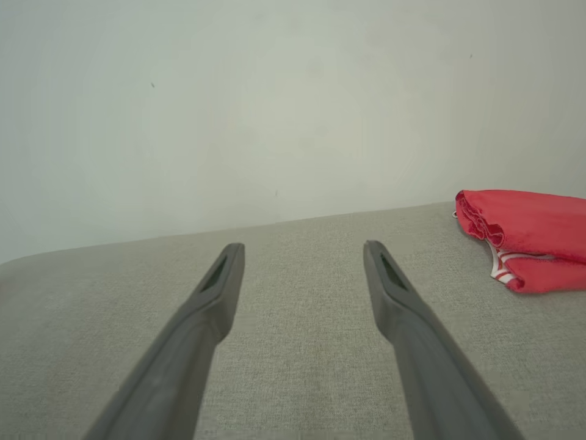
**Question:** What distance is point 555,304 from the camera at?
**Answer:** 22.4 centimetres

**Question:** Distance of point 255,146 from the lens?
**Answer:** 61.4 centimetres

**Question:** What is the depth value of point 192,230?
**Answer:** 71.3 centimetres

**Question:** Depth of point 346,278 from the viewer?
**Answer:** 30.4 centimetres

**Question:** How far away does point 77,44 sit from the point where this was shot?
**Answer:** 59.8 centimetres

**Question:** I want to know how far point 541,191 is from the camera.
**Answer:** 55.2 centimetres

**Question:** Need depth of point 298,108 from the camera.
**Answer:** 57.4 centimetres

